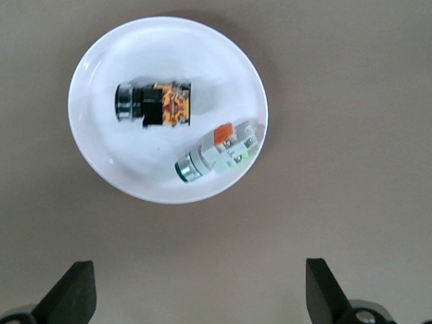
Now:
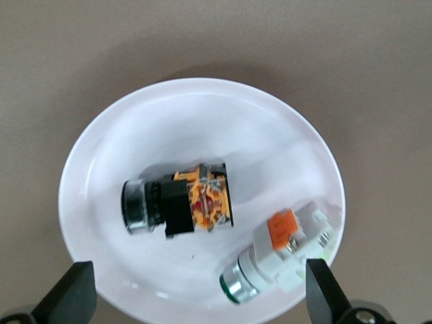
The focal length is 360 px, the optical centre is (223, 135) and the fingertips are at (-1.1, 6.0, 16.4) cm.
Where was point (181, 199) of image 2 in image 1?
[156, 104]
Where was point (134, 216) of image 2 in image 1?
[123, 108]
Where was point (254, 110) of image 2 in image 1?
[216, 49]
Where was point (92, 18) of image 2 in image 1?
out of view
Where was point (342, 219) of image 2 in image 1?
[264, 134]
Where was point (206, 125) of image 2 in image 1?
[181, 53]
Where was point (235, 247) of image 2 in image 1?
[188, 146]
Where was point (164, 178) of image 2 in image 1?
[146, 86]
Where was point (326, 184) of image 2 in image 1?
[258, 110]
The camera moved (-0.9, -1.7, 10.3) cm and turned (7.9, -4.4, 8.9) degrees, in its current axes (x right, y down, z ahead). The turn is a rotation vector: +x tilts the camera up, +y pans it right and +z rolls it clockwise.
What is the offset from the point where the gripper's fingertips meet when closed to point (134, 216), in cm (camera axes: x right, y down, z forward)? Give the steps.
Same point in image 1: (123, 108)
Lens distortion: small
Without the rotation = (123, 108) rotated by (-7.9, 4.4, -8.9) degrees = (153, 171)
Parallax in y = 171 - 216 = -45 px
Pixels from centre = 171 - 135 = 36 px
Depth = (focal length × move down - pixels from centre × move ahead) / parallax = (360 × (-1.7) - 36 × 10.3) / (-45) = (-612 - 370.8) / (-45) = -982.8 / (-45) = 21.8 cm
Right of the camera = (x - centre x) × depth / focal length = (134 - 223) × 21.8 / 360 = -5.4 cm
Down from the camera = (y - centre y) × depth / focal length = (216 - 135) × 21.8 / 360 = 4.9 cm
Offset = (right, down, depth) - fingertips = (-5.4, 4.9, 21.8) - (-1.1, 6.0, 16.4) = (-4.3, -1.1, 5.4) cm
Between the fingers? no
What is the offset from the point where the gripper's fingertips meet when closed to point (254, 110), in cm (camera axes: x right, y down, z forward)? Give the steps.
Same point in image 1: (216, 49)
Lens distortion: small
Without the rotation = (216, 49) rotated by (-7.9, 4.4, -8.9) degrees = (234, 100)
Parallax in x = 234 - 254 = -20 px
Pixels from centre = 234 - 223 = 11 px
Depth = (focal length × move right - pixels from centre × move ahead) / parallax = (360 × (-0.9) - 11 × 10.3) / (-20) = (-324 - 113.3) / (-20) = -437.3 / (-20) = 21.9 cm
Right of the camera = (x - centre x) × depth / focal length = (254 - 223) × 21.9 / 360 = 1.9 cm
Down from the camera = (y - centre y) × depth / focal length = (110 - 135) × 21.9 / 360 = -1.5 cm
Offset = (right, down, depth) - fingertips = (1.9, -1.5, 21.9) - (-1.1, 6.0, 16.4) = (3.0, -7.5, 5.5) cm
Between the fingers? no
